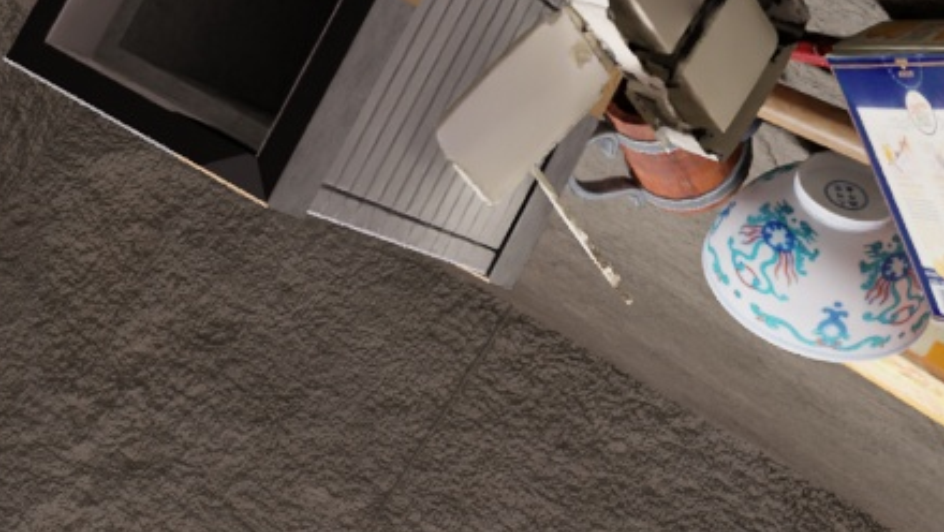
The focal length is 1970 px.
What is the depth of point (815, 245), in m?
1.14
